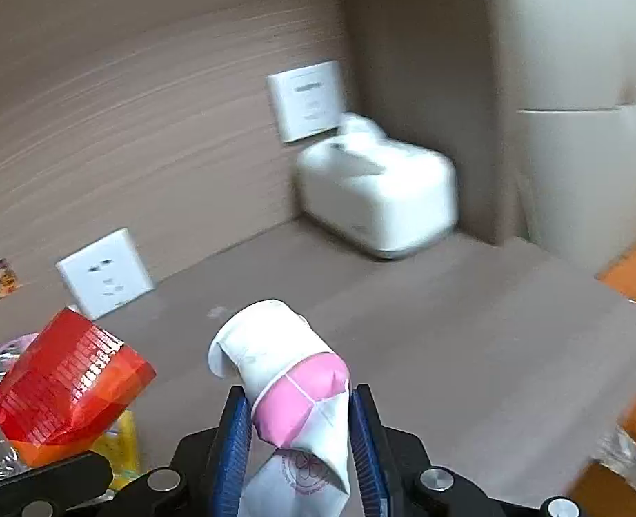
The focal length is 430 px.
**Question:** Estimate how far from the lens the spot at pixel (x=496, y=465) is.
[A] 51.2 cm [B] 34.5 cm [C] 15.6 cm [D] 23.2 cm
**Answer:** [D] 23.2 cm

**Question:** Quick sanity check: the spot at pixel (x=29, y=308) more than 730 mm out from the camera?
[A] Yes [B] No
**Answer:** [B] No

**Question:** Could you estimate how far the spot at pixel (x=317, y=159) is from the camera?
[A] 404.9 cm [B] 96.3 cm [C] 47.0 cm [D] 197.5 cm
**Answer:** [C] 47.0 cm

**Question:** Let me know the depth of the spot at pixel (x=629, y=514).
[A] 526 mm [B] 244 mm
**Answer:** [A] 526 mm

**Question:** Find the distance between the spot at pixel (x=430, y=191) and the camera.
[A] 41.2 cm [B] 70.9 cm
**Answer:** [A] 41.2 cm

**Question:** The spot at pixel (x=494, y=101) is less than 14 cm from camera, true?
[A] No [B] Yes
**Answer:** [A] No

